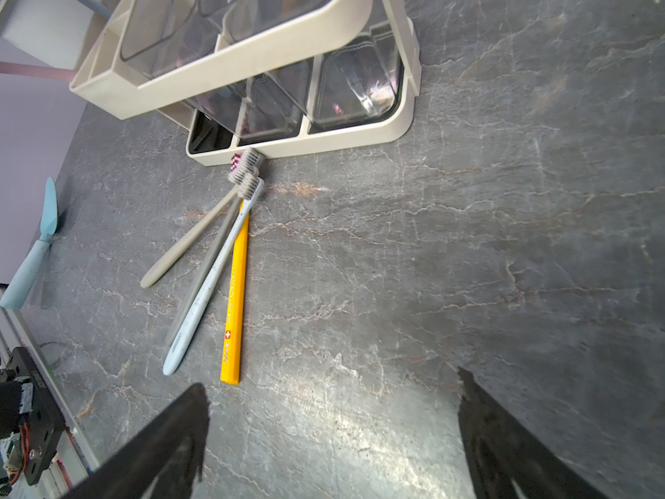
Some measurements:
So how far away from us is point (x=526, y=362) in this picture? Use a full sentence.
Point (x=526, y=362) is at a depth of 0.138 metres.
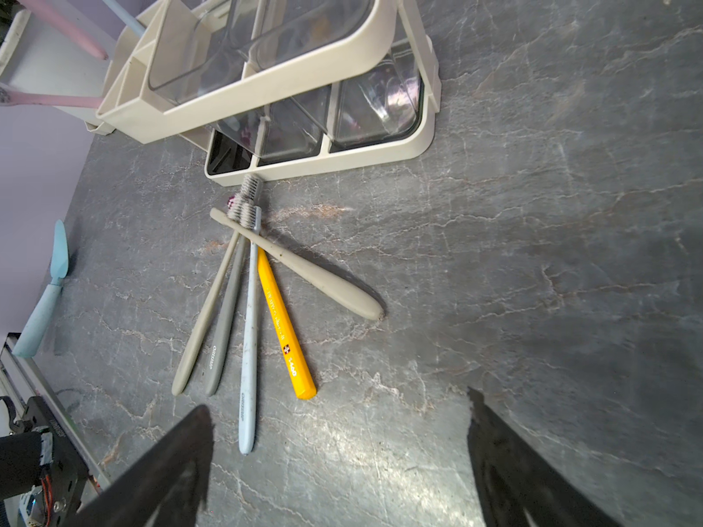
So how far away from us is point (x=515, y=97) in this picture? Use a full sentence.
Point (x=515, y=97) is at a depth of 0.186 metres.
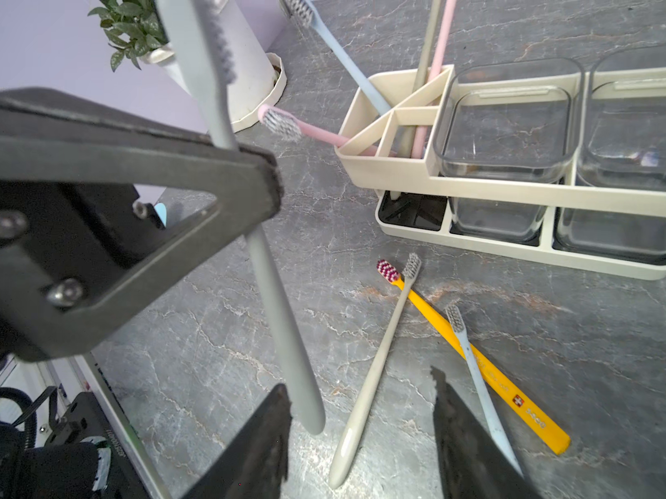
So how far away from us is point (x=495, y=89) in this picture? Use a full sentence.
Point (x=495, y=89) is at a depth of 0.184 metres.
